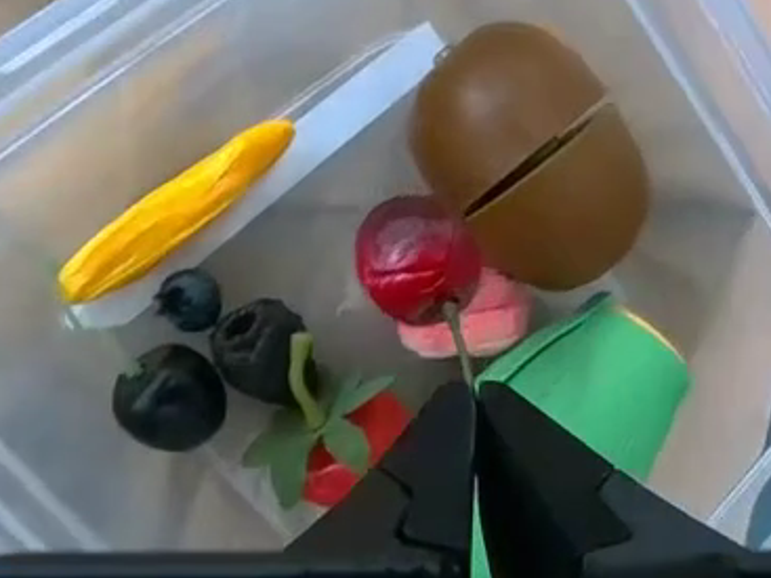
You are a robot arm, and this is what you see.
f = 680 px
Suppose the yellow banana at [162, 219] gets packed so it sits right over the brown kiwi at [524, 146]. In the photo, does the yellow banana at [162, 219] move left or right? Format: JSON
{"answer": "right"}

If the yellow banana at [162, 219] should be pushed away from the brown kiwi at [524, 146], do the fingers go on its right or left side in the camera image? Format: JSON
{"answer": "right"}

